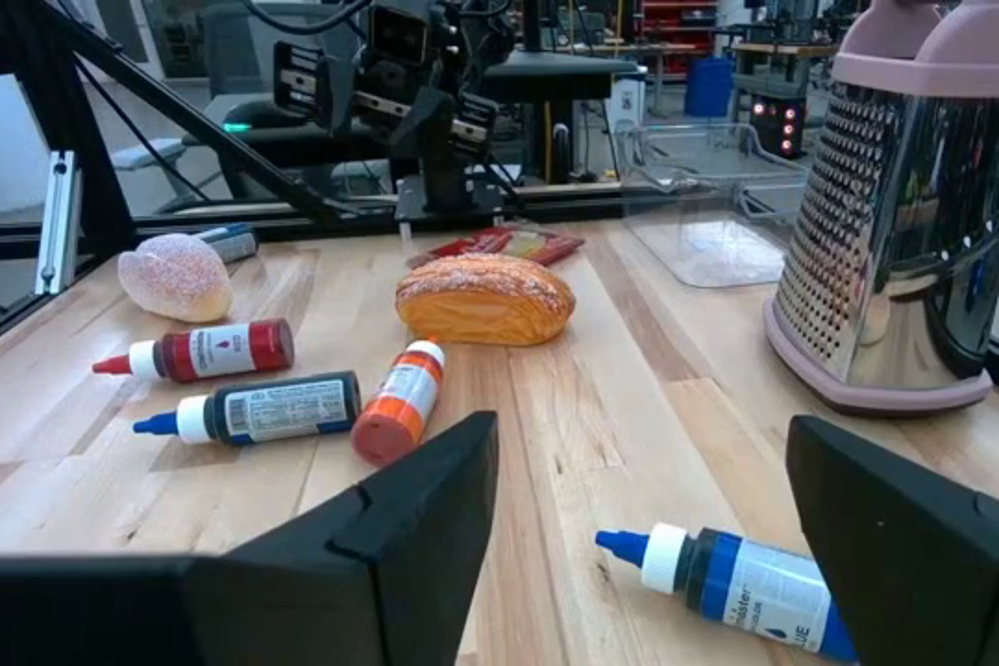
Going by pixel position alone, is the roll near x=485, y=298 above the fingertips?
yes

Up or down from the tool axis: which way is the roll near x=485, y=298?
down

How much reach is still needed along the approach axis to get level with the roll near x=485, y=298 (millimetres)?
326 millimetres

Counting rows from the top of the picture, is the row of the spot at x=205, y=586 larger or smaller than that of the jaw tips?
larger

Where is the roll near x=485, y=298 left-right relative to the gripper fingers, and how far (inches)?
left 3.4 inches

